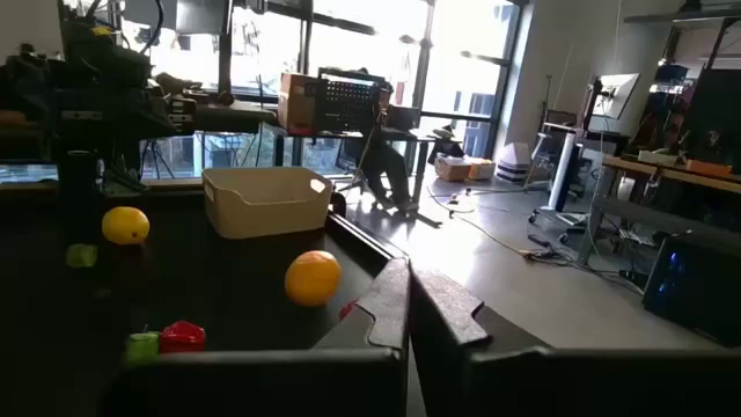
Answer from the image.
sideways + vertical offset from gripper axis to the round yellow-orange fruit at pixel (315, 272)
It's 7.8 cm left and 14.9 cm down in the gripper's frame.
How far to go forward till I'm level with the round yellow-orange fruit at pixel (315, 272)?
Roughly 25.5 cm ahead of the tips.
